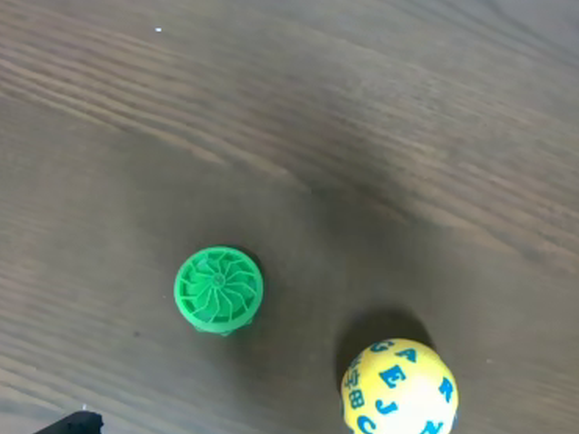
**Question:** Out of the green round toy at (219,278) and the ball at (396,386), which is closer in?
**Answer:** The ball

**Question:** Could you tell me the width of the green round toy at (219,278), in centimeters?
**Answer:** About 5.1 cm

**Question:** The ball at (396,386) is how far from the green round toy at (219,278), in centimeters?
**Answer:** About 12.2 cm

